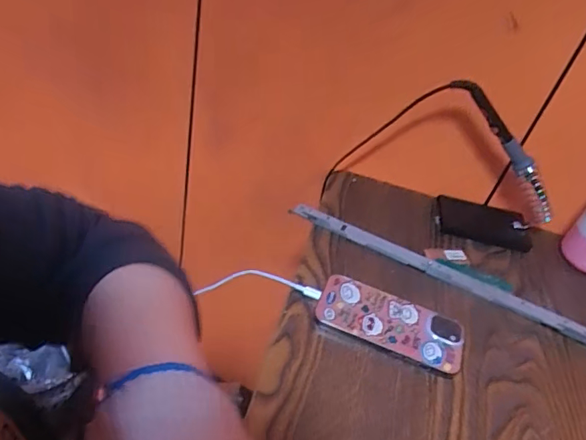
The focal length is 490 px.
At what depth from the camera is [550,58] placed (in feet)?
2.219

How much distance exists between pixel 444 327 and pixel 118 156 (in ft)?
2.016

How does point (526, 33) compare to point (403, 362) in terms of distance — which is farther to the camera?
point (526, 33)

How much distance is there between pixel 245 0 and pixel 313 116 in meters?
0.320

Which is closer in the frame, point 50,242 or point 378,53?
point 50,242

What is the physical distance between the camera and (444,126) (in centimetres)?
61.2

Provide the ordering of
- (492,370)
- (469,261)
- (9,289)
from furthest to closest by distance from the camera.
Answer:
(469,261) > (492,370) > (9,289)

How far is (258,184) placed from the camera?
1.006m

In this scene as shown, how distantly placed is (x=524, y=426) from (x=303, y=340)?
0.683ft

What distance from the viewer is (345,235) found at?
1.935ft

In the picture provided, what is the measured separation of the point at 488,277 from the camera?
1.861 feet

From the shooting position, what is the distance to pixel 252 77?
0.734m

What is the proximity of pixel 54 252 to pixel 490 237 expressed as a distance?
0.504 m

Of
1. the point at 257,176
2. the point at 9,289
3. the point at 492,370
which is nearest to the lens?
the point at 9,289

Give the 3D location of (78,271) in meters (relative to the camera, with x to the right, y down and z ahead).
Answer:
(-0.140, 0.034, 0.307)

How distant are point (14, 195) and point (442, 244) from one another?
0.476 m

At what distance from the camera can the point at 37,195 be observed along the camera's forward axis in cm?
27.8

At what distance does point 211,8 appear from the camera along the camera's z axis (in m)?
0.538

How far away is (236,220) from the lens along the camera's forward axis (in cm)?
115.1

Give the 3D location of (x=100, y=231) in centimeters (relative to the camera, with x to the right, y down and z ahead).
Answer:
(-12.2, 0.7, 30.2)

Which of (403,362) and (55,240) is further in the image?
(403,362)

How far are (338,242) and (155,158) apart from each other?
1.450 ft

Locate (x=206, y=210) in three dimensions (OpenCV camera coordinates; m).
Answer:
(-0.205, -0.020, 1.138)
